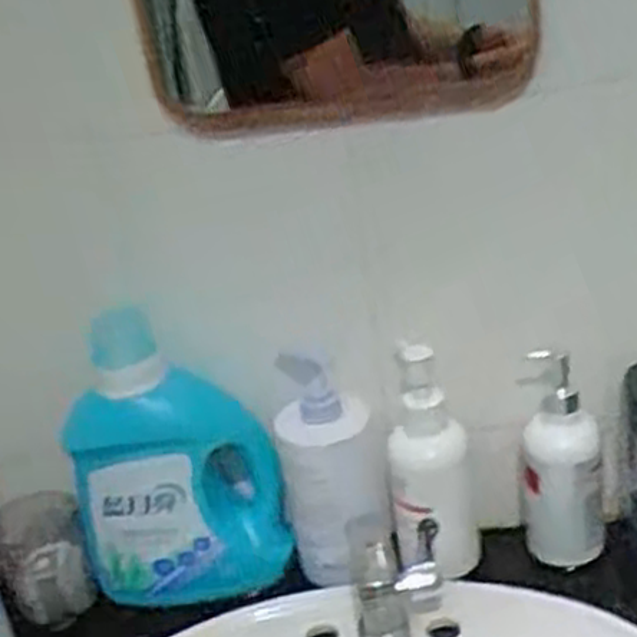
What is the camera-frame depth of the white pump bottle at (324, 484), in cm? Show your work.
Opposite edges: (302, 354), (346, 584)
Actual span parallel to the image plane: about 20.4 cm
Span in the image = sqrt((346 - 302)^2 + (584 - 354)^2) = 234 px
Focal length: about 1050 px
Depth = focal length * actual span / span in the image = 1050 * 20.4 / 234 = 91.5 cm
